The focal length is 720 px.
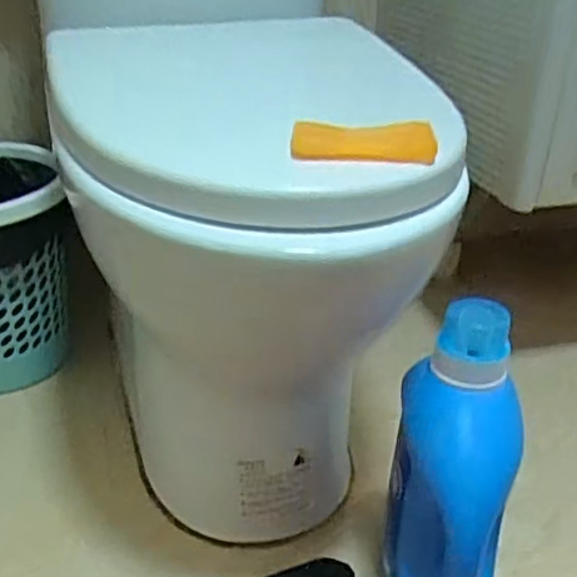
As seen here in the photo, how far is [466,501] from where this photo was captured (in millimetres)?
616

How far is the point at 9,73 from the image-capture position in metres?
1.051

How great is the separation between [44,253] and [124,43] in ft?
0.866

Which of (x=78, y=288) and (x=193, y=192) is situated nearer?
(x=193, y=192)

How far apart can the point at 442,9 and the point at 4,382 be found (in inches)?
29.98

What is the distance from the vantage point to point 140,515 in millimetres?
767

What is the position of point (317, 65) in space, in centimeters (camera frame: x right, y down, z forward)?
(3.5, -28.7, 97.3)

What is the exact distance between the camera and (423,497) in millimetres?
627

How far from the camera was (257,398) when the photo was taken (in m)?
0.652

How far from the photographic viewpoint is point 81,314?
3.088ft

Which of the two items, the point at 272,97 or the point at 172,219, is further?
the point at 272,97

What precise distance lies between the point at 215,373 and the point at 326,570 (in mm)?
227

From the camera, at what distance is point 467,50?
1099mm

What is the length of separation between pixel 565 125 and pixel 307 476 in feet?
1.534

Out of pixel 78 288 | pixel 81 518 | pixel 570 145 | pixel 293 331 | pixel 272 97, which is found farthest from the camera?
pixel 272 97

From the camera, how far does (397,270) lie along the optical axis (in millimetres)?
538

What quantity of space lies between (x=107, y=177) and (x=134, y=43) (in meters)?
0.362

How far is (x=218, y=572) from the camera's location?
2.306ft

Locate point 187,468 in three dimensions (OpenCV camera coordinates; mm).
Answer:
(-116, 207, 810)

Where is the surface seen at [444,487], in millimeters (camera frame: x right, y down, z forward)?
(133, 170, 622)

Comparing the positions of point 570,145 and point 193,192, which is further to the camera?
point 570,145

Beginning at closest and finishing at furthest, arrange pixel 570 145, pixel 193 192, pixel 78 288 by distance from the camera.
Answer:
pixel 193 192 → pixel 570 145 → pixel 78 288

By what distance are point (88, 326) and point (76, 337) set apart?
2.3 centimetres
